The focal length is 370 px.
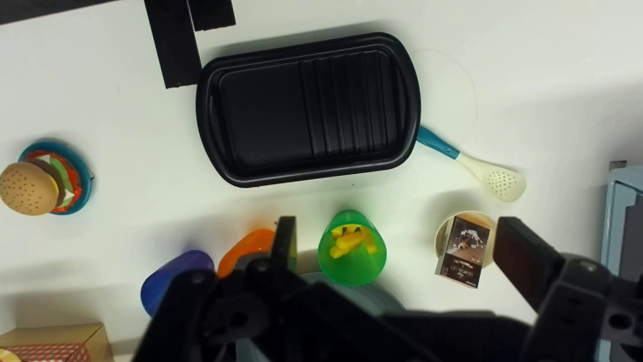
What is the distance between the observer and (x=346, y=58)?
0.427 meters

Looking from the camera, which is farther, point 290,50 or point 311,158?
point 311,158

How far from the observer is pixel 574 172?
1.493 feet

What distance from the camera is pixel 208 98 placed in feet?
1.444

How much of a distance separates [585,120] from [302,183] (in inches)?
13.66

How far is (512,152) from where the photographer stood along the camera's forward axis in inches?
17.76

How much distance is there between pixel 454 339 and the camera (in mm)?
87

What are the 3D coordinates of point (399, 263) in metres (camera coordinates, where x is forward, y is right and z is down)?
(0.503, 0.106, 0.112)

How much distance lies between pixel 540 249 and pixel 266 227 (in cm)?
39.8

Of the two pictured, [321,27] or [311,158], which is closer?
[321,27]

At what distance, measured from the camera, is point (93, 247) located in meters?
0.512

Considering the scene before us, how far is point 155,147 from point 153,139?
1.1 cm

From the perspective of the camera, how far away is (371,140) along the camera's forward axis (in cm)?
45.4

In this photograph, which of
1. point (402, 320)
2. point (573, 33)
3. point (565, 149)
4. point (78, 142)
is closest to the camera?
point (402, 320)

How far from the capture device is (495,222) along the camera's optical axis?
44.0 centimetres

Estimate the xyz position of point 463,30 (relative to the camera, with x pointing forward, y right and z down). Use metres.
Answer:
(0.416, 0.160, -0.171)

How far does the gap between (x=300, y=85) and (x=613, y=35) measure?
35.3 centimetres

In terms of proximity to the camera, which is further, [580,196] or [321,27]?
[580,196]

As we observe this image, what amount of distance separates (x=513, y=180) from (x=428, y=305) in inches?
8.19

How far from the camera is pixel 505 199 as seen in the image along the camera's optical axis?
458mm

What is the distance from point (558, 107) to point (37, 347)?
2.396 ft

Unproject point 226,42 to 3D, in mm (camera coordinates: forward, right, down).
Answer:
(443, -114, -167)

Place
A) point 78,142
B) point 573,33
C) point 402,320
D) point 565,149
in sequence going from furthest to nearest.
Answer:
point 78,142 → point 565,149 → point 573,33 → point 402,320
